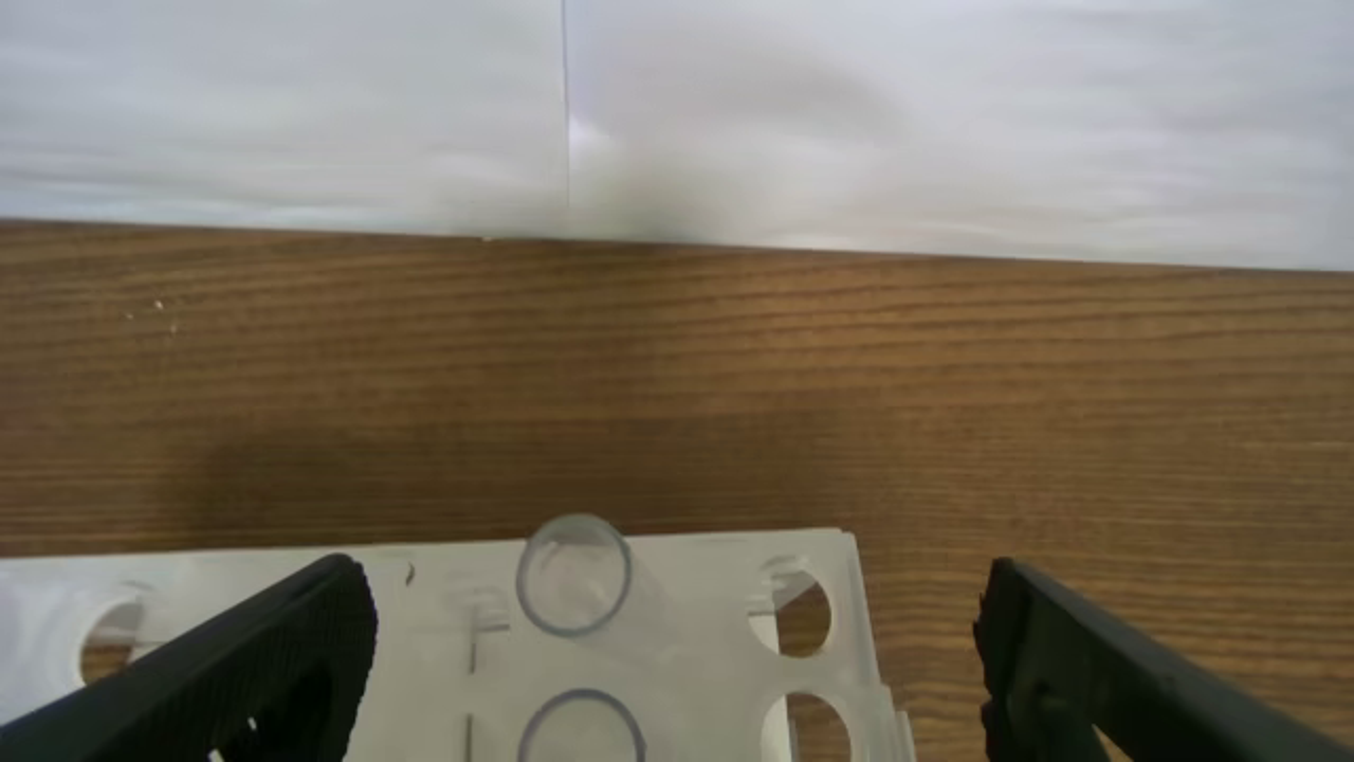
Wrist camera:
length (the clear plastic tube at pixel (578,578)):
3.4 cm
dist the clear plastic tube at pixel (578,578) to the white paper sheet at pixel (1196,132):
26.7 cm
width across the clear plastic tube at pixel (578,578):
2.0 cm
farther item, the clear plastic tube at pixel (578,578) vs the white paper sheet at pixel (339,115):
the white paper sheet
